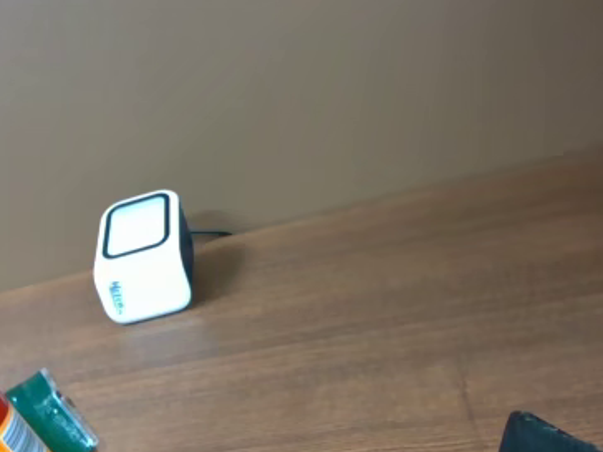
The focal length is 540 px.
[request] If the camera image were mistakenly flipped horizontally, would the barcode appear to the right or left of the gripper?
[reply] right
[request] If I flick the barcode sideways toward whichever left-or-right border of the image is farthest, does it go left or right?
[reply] right
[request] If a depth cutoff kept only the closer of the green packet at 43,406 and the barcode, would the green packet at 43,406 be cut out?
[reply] yes
